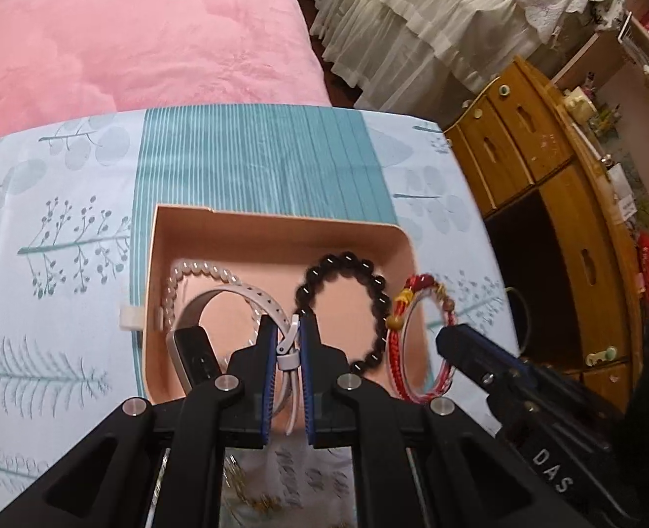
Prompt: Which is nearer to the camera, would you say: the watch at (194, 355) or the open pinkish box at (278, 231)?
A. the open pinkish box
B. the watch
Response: B.

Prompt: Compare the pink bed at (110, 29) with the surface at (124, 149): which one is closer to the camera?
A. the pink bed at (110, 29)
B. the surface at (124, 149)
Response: B.

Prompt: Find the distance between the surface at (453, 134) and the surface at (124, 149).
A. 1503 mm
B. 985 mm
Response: B.

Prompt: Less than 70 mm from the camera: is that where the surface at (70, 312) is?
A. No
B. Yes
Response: A.

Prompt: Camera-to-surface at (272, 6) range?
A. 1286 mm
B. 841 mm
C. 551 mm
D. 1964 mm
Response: C.

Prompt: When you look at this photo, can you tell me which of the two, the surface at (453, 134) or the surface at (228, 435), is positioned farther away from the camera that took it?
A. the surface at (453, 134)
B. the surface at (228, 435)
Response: A.

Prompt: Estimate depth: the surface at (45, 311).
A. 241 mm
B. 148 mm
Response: B.

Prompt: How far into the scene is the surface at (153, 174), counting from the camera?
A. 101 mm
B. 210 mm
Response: B.

